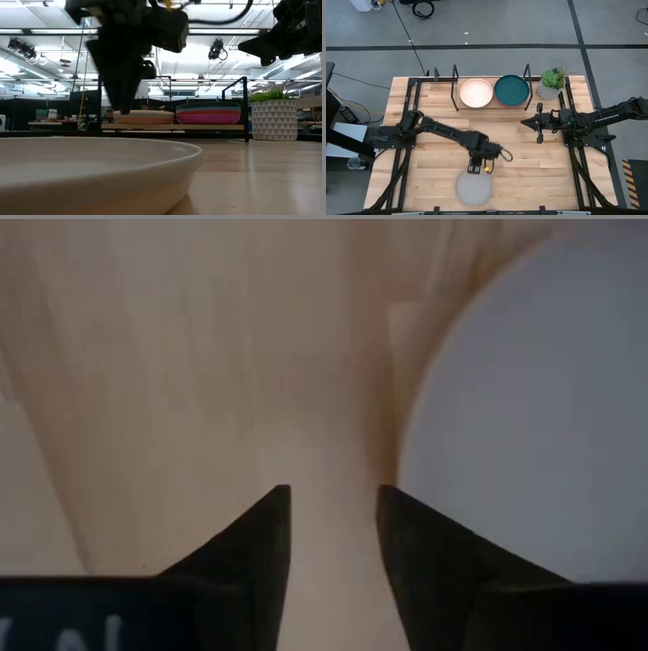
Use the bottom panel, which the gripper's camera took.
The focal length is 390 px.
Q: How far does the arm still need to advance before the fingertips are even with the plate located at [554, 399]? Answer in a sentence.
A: The forward offset of the plate located at [554, 399] from the gripper's fingertips along the gripper's pointing direction is 0.078 metres.
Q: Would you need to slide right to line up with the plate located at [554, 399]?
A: yes
